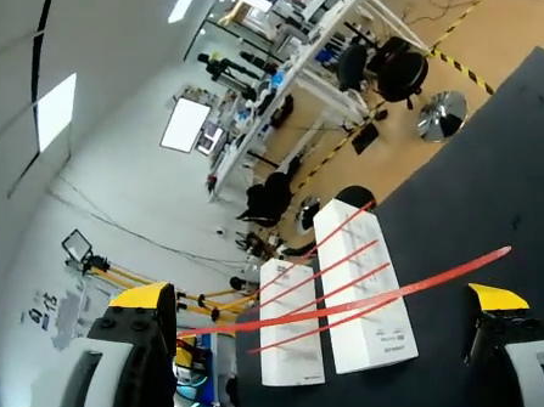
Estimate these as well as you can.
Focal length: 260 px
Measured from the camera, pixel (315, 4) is 1.485 m away.
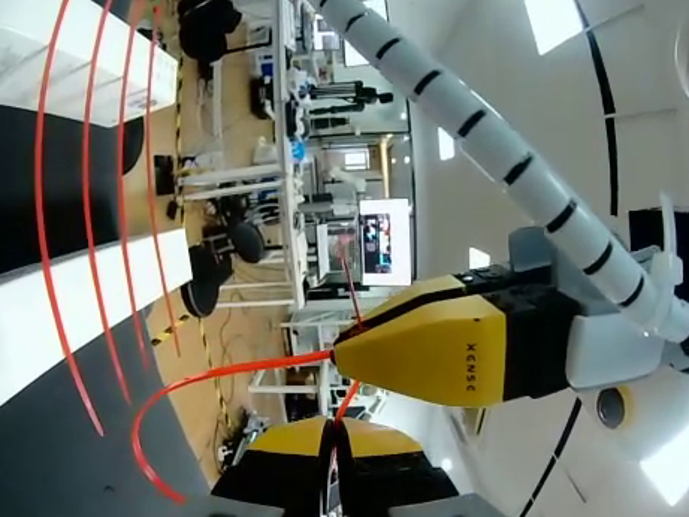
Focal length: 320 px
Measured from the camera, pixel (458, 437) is 3.733 m away.
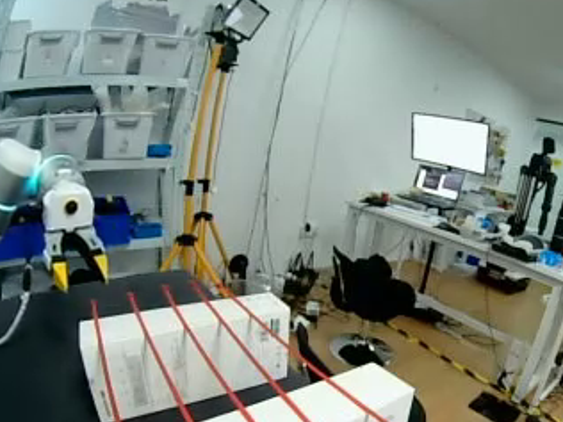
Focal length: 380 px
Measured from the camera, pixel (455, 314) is 2.249 m away.
